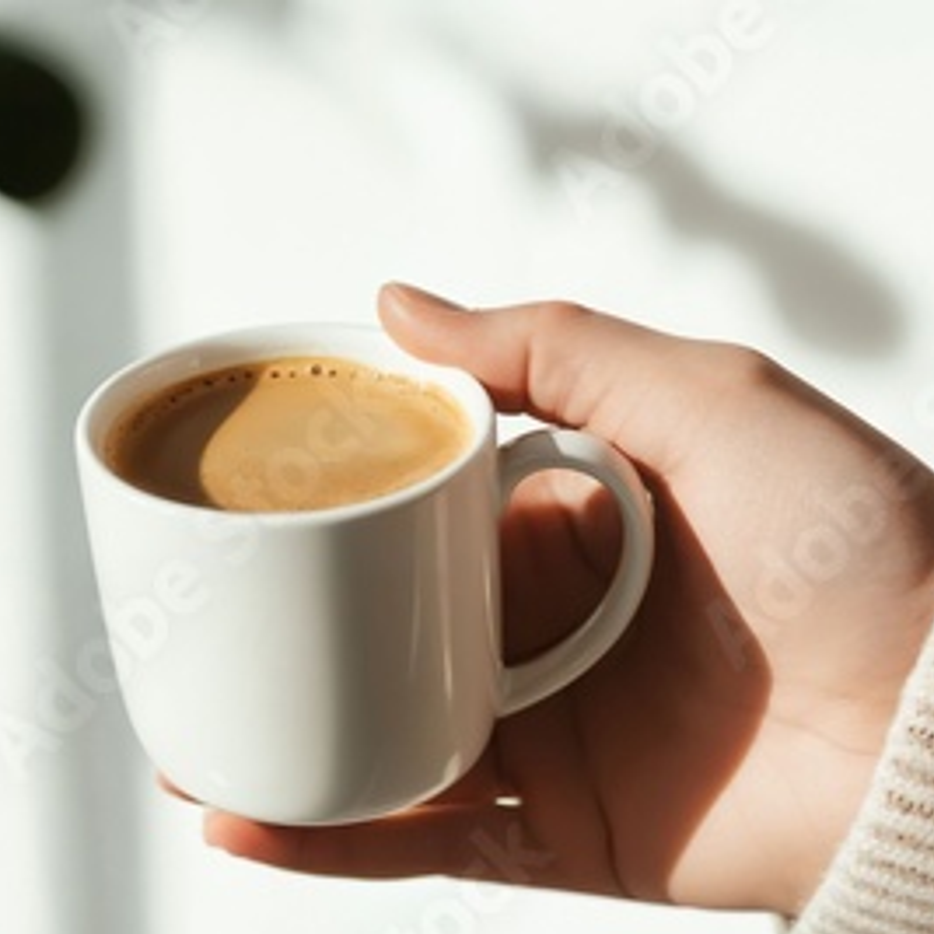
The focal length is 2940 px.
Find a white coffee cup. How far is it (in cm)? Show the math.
Location: (330, 606)
Edges: (106, 620), (645, 585)
Size in pixels = √((645 − 106)² + (620 − 585)²) = 540 px
Real size ≈ 10.5 cm
Depth = focal length × real size / size in pixels = 2940 × 10.5 / 540 = 57.2 cm
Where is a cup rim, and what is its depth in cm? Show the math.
Location: (260, 351)
Edges: (82, 407), (491, 404)
Size in pixels = √((491 − 82)² + (407 − 404)²) = 409 px
Real size ≈ 8.5 cm
Depth = focal length × real size / size in pixels = 2940 × 8.5 / 409 = 61.1 cm
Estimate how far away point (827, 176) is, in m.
0.753
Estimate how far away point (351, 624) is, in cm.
56.5
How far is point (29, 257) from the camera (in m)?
0.816
